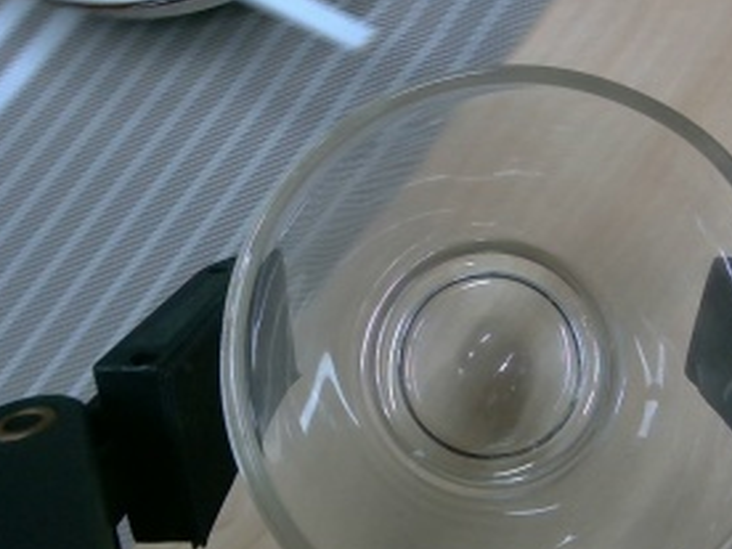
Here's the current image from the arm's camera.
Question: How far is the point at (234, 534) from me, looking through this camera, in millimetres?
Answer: Depth: 189 millimeters.

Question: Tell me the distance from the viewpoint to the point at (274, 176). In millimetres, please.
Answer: Close to 209 millimeters.

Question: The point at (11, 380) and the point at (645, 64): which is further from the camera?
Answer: the point at (11, 380)

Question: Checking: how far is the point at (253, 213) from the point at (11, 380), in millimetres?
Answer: 103 millimeters or so.

